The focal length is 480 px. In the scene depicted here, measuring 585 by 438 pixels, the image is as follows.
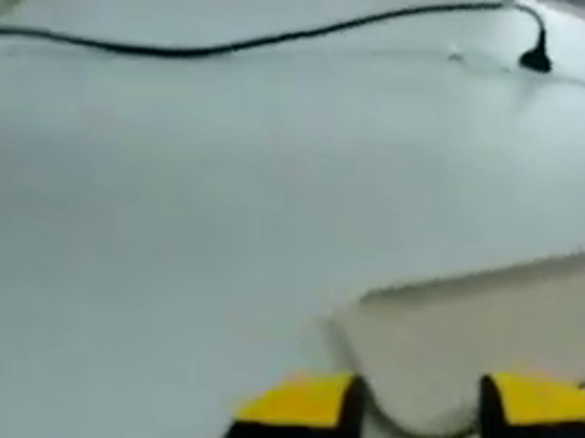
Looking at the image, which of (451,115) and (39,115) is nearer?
(39,115)

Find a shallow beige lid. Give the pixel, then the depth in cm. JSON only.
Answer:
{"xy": [559, 306], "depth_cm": 15.0}

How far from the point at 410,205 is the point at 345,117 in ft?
0.274

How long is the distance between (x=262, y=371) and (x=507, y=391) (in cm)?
6.5

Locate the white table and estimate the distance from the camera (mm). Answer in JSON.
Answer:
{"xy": [142, 198], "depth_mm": 183}

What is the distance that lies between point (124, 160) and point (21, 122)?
7.7 cm

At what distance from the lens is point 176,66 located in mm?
294

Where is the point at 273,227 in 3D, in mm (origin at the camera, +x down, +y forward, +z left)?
(3, 177, 7)

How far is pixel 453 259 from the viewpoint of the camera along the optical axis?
0.170 meters

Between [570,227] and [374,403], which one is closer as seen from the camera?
[374,403]

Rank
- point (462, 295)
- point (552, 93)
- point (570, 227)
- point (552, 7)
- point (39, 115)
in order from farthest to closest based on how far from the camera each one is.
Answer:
point (552, 7) > point (552, 93) > point (39, 115) > point (570, 227) > point (462, 295)

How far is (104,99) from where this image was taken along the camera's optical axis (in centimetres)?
24.7

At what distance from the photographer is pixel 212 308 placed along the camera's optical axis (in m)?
0.144

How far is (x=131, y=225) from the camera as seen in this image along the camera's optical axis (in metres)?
0.170

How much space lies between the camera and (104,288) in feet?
0.474

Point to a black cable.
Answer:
[232, 46]

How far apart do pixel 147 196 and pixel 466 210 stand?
0.446 ft

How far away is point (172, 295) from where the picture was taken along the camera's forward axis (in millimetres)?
146

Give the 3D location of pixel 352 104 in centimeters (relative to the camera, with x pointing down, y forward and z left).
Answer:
(-6.8, 27.2, -3.4)

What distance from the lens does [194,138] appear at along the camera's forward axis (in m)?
0.224
